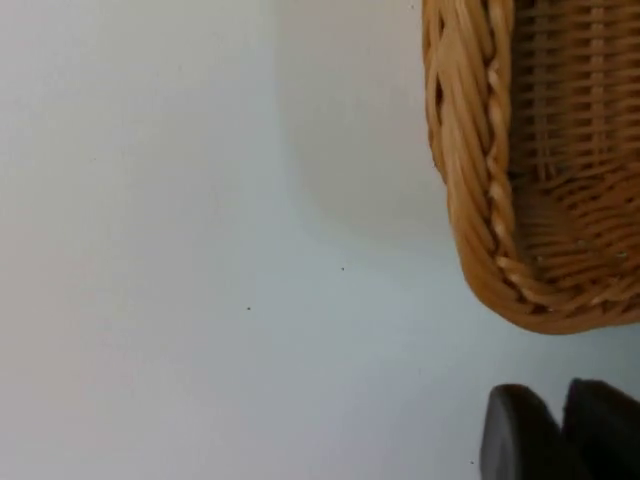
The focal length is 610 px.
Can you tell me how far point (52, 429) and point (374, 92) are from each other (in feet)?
0.513

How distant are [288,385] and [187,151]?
9.2cm

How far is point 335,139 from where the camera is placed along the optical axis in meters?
0.214

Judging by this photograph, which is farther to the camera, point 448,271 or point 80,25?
point 448,271

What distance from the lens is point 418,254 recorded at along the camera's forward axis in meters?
0.234

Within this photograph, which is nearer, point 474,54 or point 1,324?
point 474,54

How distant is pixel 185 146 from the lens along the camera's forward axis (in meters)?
0.198

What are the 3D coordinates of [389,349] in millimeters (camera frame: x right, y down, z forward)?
(25, 38, 238)

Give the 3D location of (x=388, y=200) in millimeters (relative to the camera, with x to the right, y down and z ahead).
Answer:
(24, -19, 225)

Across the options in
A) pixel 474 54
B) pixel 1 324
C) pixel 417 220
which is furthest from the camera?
pixel 417 220

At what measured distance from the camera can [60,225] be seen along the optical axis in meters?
0.190

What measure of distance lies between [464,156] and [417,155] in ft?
0.206

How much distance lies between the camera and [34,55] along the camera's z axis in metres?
0.179

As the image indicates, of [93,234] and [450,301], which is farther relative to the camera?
[450,301]

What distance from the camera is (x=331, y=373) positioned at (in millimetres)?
232

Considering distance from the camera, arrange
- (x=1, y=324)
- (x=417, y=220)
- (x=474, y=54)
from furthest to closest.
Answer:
1. (x=417, y=220)
2. (x=1, y=324)
3. (x=474, y=54)

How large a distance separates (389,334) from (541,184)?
0.258 feet

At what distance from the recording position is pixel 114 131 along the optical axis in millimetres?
190

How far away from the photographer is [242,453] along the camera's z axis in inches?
8.91

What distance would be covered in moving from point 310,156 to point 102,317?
0.087 metres

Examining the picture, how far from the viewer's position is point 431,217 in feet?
0.762

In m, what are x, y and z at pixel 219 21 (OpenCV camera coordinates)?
(-0.033, -0.072, 0.194)

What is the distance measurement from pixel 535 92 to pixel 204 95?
0.116 metres
